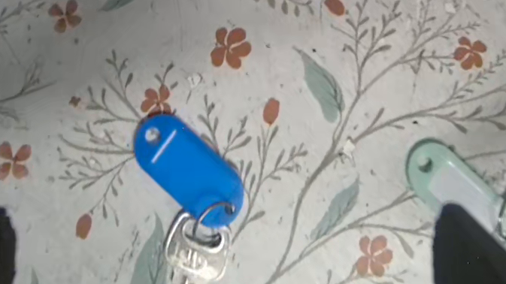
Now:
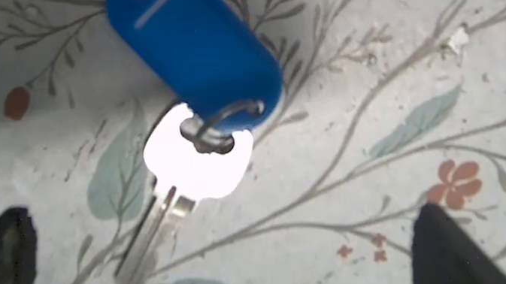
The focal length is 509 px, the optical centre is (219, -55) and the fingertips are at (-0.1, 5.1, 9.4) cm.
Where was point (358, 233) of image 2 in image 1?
out of view
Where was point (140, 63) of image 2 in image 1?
[157, 187]
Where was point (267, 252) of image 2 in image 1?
out of view
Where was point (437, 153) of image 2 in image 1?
[356, 232]
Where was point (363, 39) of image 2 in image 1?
[290, 155]
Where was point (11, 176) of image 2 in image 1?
[80, 282]
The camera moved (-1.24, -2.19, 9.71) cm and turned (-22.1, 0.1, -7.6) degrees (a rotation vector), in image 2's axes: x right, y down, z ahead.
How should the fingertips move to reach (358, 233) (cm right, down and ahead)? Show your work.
In image 1: out of view, so can't triangulate
Estimated depth ≈ 13.7 cm
Right of the camera ≈ 3.8 cm
Down from the camera ≈ 7.3 cm
Offset = (right, down, depth) - fingertips = (3.8, 7.3, 13.7) - (-0.1, 5.1, 9.4) = (3.9, 2.2, 4.3) cm
Between the fingers? no
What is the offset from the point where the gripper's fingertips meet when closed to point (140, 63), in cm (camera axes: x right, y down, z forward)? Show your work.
In image 1: (157, 187)
Lens distortion: small, but non-square pixels can throw off triangulation
Estimated depth ≈ 12.0 cm
Right of the camera ≈ -1.9 cm
Down from the camera ≈ 2.6 cm
Offset = (right, down, depth) - fingertips = (-1.9, 2.6, 12.0) - (-0.1, 5.1, 9.4) = (-1.8, -2.5, 2.6) cm
Between the fingers? no
